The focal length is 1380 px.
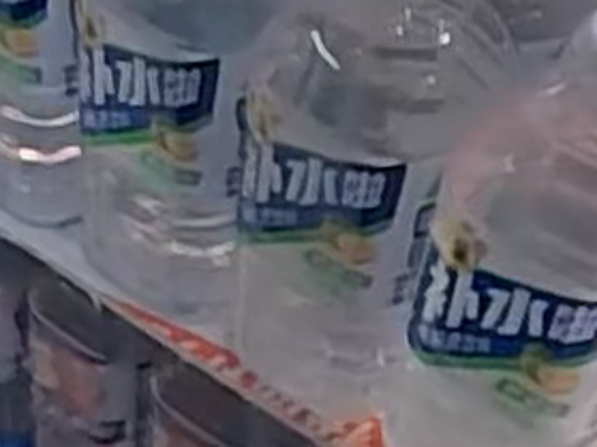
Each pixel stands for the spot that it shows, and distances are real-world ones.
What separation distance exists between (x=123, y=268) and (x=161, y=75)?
0.438 ft

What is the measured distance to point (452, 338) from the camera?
473 millimetres

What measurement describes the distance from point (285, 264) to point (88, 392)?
21.9 cm

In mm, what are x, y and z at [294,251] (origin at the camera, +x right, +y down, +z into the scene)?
(-2, 10, 501)

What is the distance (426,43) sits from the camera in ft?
1.589

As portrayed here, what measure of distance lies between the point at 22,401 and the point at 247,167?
1.052 ft

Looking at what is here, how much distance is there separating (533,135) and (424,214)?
0.177 feet

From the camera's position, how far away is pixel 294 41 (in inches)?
18.85

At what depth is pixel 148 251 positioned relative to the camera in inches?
23.19

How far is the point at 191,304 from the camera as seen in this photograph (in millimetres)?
600

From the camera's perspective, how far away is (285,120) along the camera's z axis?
0.462m

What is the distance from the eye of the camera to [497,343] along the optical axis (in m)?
0.460

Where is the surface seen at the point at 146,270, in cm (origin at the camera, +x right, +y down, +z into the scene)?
(-6.6, 2.0, 59.6)

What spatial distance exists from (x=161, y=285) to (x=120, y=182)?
61 millimetres

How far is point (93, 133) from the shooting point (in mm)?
539

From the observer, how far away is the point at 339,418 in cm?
56.8

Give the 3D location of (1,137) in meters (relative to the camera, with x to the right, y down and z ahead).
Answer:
(-0.129, -0.037, 0.598)
